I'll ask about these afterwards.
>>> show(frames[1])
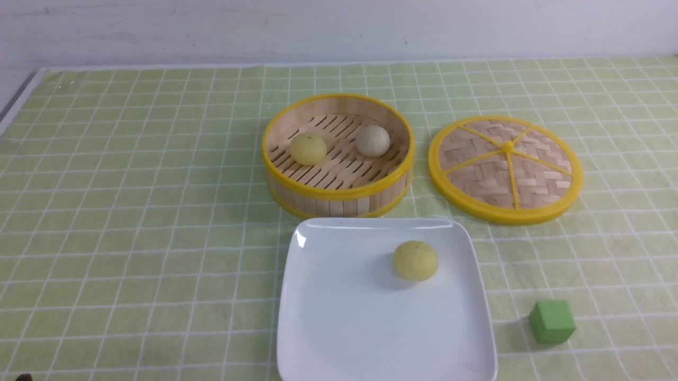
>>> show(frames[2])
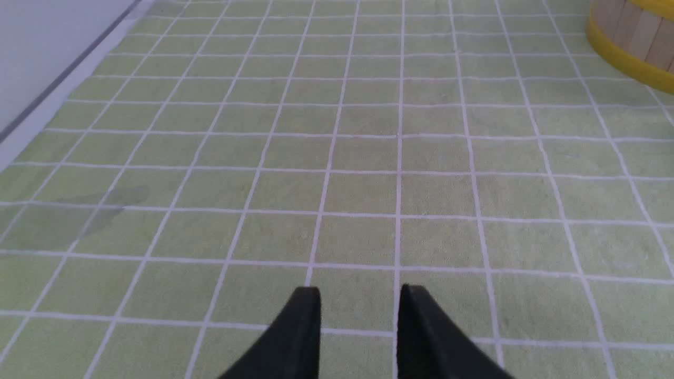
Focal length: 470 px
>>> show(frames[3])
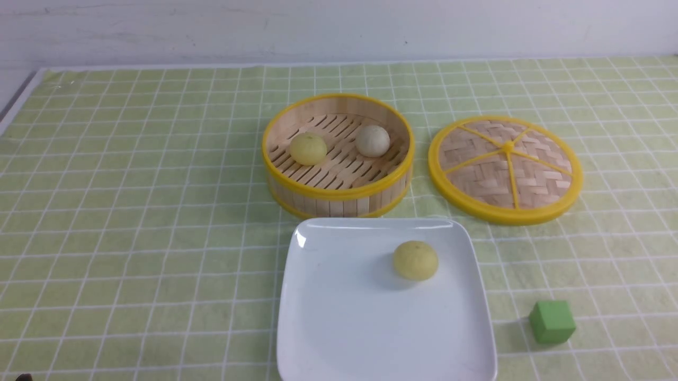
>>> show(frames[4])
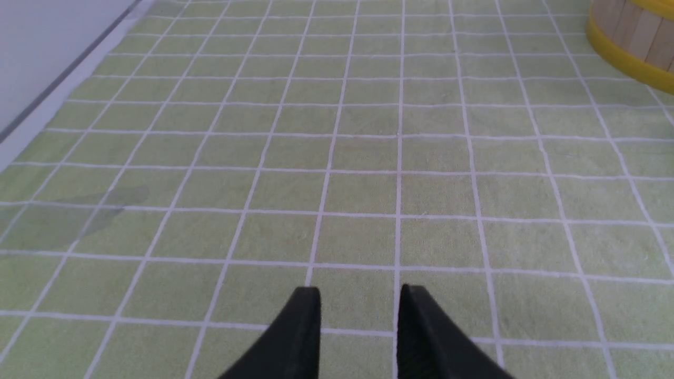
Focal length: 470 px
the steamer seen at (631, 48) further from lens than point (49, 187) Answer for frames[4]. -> yes
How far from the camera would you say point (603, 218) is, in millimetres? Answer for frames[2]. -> 274
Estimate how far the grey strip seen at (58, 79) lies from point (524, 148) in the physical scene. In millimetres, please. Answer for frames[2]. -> 395
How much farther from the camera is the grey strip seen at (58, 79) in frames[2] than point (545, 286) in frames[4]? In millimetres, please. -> 182
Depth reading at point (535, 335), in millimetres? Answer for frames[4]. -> 226
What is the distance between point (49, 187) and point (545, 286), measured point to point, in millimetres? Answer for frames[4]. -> 314
